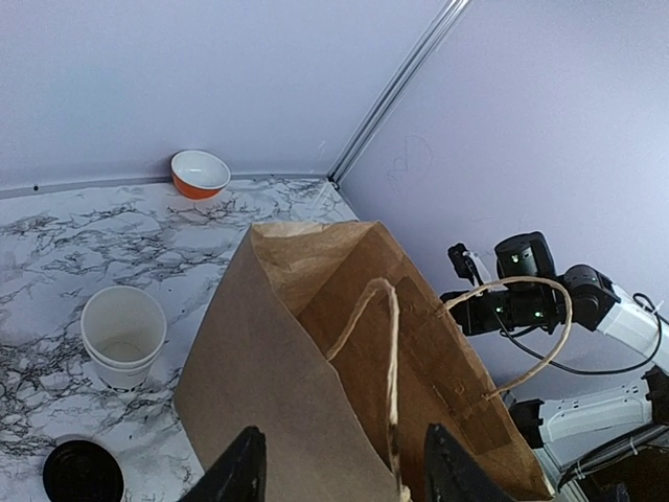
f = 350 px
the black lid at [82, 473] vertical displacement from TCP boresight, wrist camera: down: 23.1 cm
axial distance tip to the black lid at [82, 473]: 7.7 cm
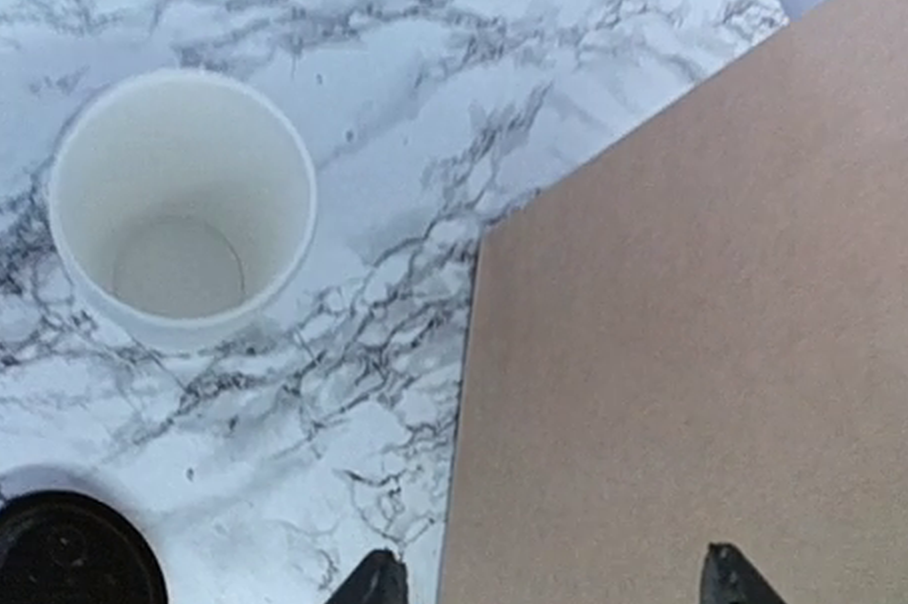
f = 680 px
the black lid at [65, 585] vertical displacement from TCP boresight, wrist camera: down: 14.0 cm
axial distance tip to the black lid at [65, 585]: 6.5 cm
